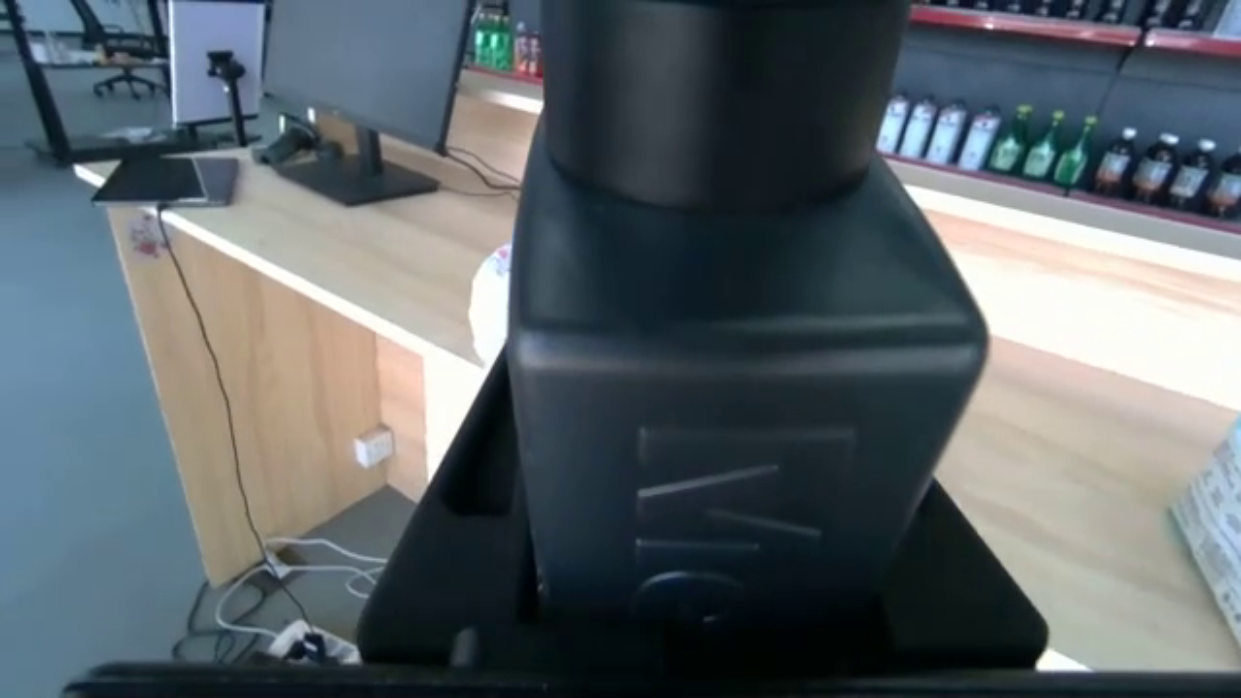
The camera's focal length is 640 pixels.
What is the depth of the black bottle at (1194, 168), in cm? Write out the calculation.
Actual size ≈ 21.3 cm
Edge pixels: (1180, 208), (1205, 140)
Apparent size = √((1205 − 1180)² + (208 − 140)²) = 72 px
Depth = focal length × actual size / apparent size = 640 × 21.3 / 72 = 189.3 cm
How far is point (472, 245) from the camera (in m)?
0.815
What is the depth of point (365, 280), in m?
0.698
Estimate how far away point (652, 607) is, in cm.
7.1
